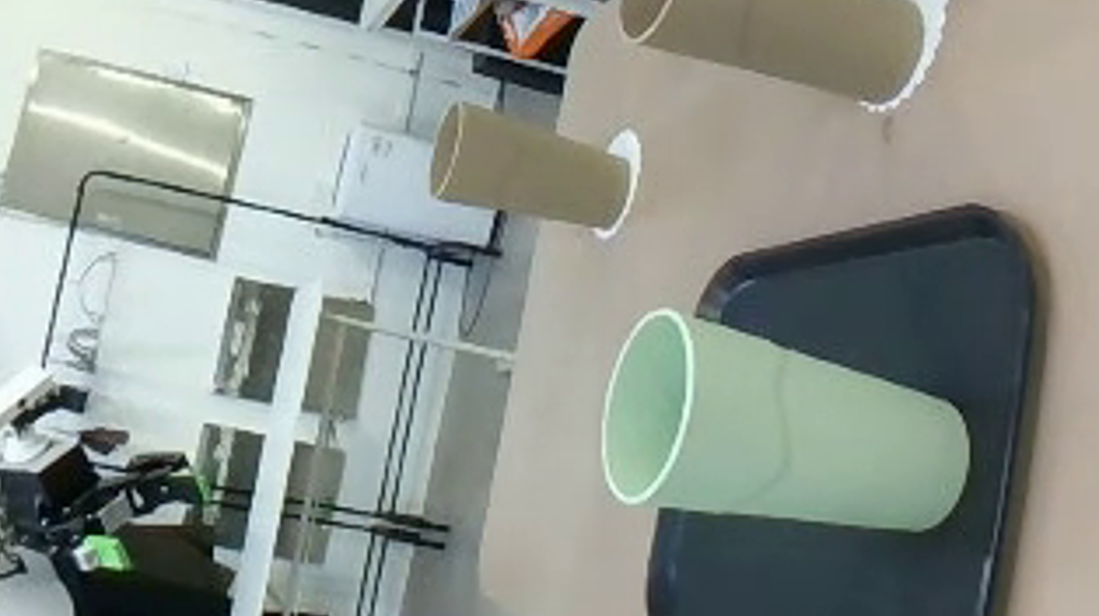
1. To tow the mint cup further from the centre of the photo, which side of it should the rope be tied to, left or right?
right
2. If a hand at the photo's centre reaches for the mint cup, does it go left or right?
right
